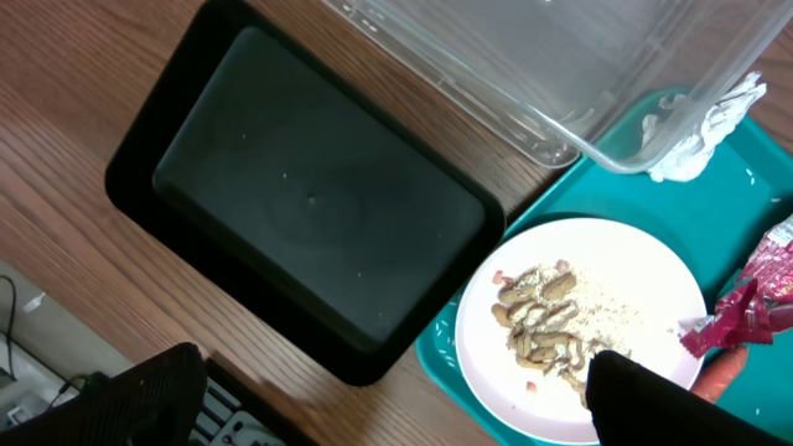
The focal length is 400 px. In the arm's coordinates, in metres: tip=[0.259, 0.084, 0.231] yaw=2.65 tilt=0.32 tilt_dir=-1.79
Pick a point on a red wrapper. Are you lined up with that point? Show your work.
Red wrapper: at (752, 315)
Spot straight below the gripper: (422, 223)
Offset right in the image ≈ 0.242 m
Offset up in the image ≈ -0.059 m
Image right, in the arm's axes = (cos(yaw), sin(yaw)) = (cos(2.65), sin(2.65)) = (-0.882, 0.472)
Image up, in the arm's axes = (-sin(yaw), cos(yaw)) = (-0.472, -0.882)
Move = offset right × image right + offset up × image up = 0.242 × (-0.882, 0.472) + (-0.059) × (-0.472, -0.882) = (-0.186, 0.166) m
Target = tip + move = (0.259, 0.084) + (-0.186, 0.166) = (0.073, 0.250) m
Length of the move = √((-0.186)² + 0.166²) = 0.249 m
Lined up (within 0.02 m)? 0.249 ≥ 0.02, so no
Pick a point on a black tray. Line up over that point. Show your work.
Black tray: at (281, 183)
Spot straight below the gripper: (422, 223)
Offset right in the image ≈ -0.118 m
Offset up in the image ≈ 0.031 m
Image right, in the arm's axes = (cos(yaw), sin(yaw)) = (cos(2.65), sin(2.65)) = (-0.882, 0.472)
Image up, in the arm's axes = (-sin(yaw), cos(yaw)) = (-0.472, -0.882)
Move = offset right × image right + offset up × image up = -0.118 × (-0.882, 0.472) + 0.031 × (-0.472, -0.882) = (0.089, -0.083) m
Target = tip + move = (0.259, 0.084) + (0.089, -0.083) = (0.348, 0.001) m
Length of the move = √(0.089² + (-0.083)²) = 0.122 m
Lined up before the move (within 0.02 m)? 0.122 ≥ 0.02, so no
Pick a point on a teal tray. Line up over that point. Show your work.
Teal tray: at (709, 216)
Spot straight below the gripper: (422, 223)
Offset right in the image ≈ 0.218 m
Offset up in the image ≈ 0.011 m
Image right, in the arm's axes = (cos(yaw), sin(yaw)) = (cos(2.65), sin(2.65)) = (-0.882, 0.472)
Image up, in the arm's axes = (-sin(yaw), cos(yaw)) = (-0.472, -0.882)
Move = offset right × image right + offset up × image up = 0.218 × (-0.882, 0.472) + 0.011 × (-0.472, -0.882) = (-0.197, 0.093) m
Target = tip + move = (0.259, 0.084) + (-0.197, 0.093) = (0.062, 0.177) m
Length of the move = √((-0.197)² + 0.093²) = 0.218 m
Lined up before the move (within 0.02 m)? 0.218 ≥ 0.02, so no
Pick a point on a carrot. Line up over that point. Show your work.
Carrot: at (722, 371)
Spot straight below the gripper: (422, 223)
Offset right in the image ≈ 0.233 m
Offset up in the image ≈ -0.107 m
Image right, in the arm's axes = (cos(yaw), sin(yaw)) = (cos(2.65), sin(2.65)) = (-0.882, 0.472)
Image up, in the arm's axes = (-sin(yaw), cos(yaw)) = (-0.472, -0.882)
Move = offset right × image right + offset up × image up = 0.233 × (-0.882, 0.472) + (-0.107) × (-0.472, -0.882) = (-0.155, 0.204) m
Target = tip + move = (0.259, 0.084) + (-0.155, 0.204) = (0.104, 0.288) m
Length of the move = √((-0.155)² + 0.204²) = 0.256 m
Lined up before the move (within 0.02 m)? 0.256 ≥ 0.02, so no
